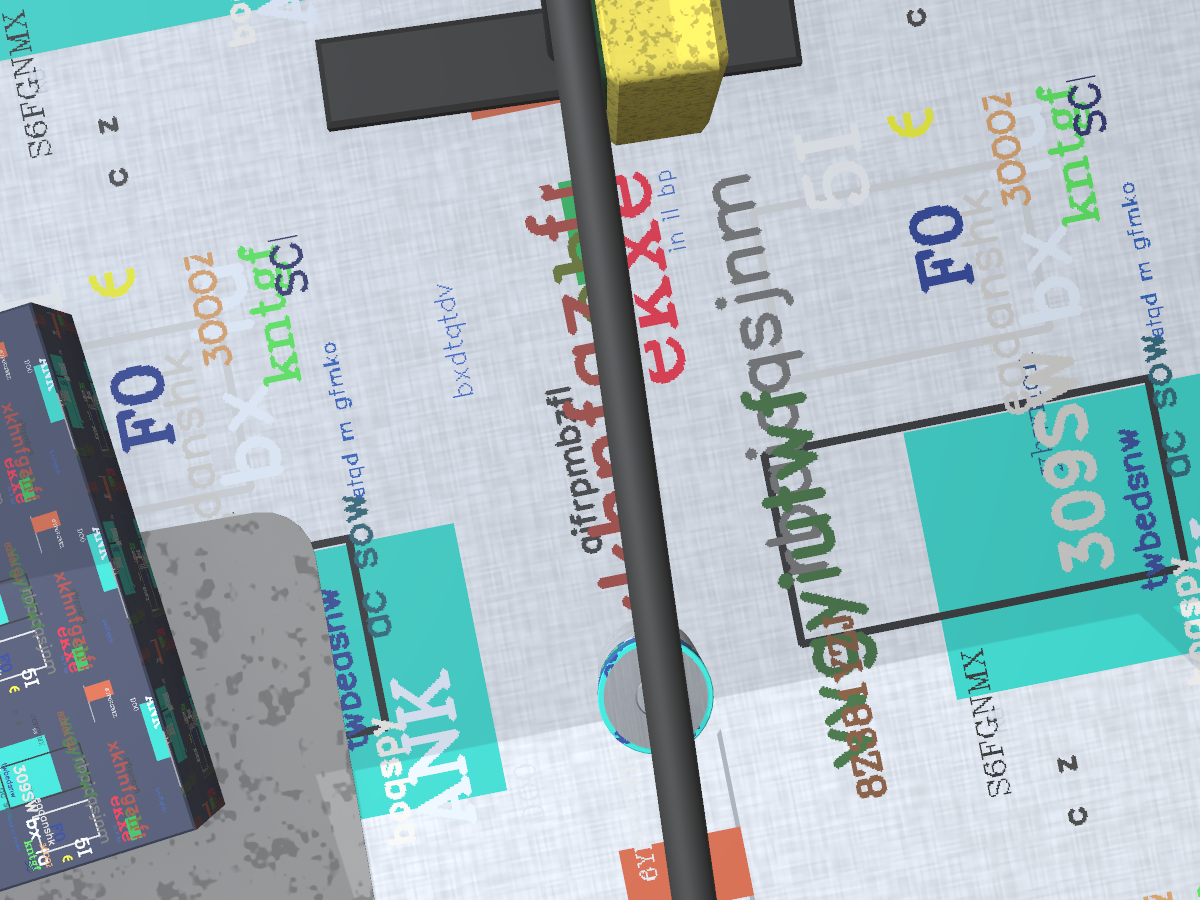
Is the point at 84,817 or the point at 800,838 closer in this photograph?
the point at 84,817

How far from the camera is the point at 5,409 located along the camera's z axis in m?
0.849

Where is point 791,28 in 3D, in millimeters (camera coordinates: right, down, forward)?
(64, -140, 906)

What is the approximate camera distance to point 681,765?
476 millimetres

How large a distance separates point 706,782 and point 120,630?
205mm

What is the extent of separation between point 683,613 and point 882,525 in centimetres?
7.3

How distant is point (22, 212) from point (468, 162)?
0.496 feet

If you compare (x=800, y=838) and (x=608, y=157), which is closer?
(x=608, y=157)

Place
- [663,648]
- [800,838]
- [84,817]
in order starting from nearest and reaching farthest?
[663,648], [84,817], [800,838]

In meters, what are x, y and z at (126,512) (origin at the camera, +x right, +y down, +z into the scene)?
(-0.157, 0.021, 0.901)

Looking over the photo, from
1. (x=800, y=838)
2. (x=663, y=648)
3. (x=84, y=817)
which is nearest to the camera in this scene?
(x=663, y=648)

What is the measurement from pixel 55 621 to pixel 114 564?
2.5cm

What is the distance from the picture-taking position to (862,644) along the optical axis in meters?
0.917

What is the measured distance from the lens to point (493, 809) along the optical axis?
3.005 feet

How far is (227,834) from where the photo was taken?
36.02 inches

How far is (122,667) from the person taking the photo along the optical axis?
2.783 feet

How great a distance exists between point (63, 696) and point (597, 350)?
16.39 inches

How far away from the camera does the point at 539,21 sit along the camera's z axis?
0.906 metres

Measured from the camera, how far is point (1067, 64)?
918 millimetres

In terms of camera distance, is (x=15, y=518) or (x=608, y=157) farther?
(x=15, y=518)

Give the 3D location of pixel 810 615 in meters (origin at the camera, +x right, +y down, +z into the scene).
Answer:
(0.071, 0.056, 0.917)

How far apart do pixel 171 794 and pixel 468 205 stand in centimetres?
22.1

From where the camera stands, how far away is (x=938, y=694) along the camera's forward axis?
3.007ft
